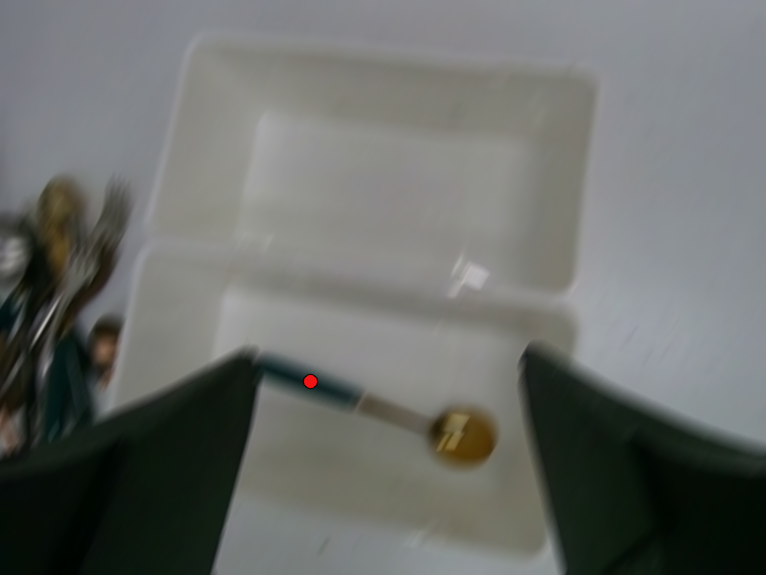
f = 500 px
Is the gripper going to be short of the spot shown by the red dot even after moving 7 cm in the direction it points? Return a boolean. True
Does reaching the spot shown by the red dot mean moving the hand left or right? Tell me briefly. Looks like left.
